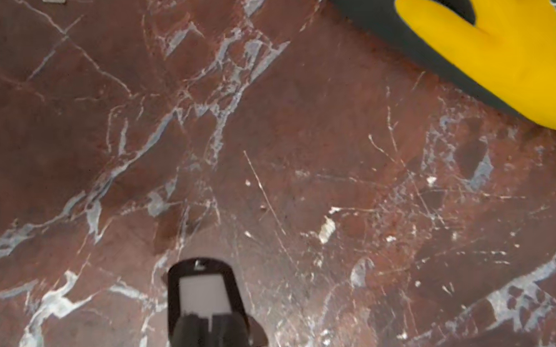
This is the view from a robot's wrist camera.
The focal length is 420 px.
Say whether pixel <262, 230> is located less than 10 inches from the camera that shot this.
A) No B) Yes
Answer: B
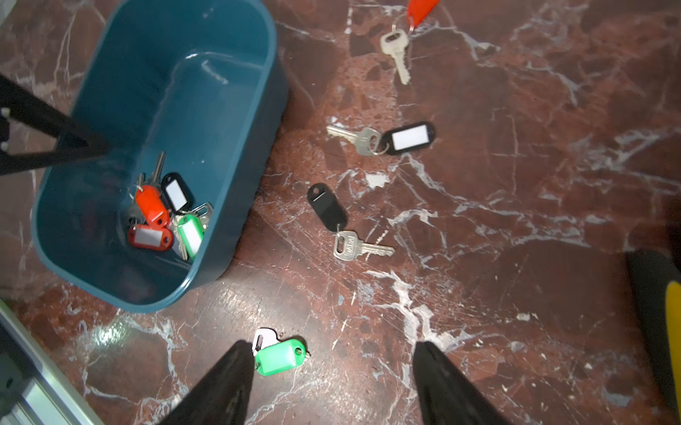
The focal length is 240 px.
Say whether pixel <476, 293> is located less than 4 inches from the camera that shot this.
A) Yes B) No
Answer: B
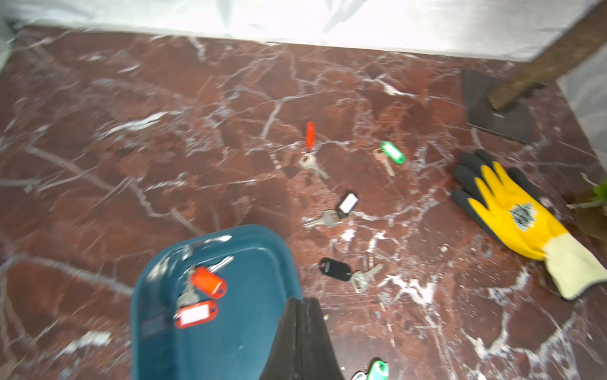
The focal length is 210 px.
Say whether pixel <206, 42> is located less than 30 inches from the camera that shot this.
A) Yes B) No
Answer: A
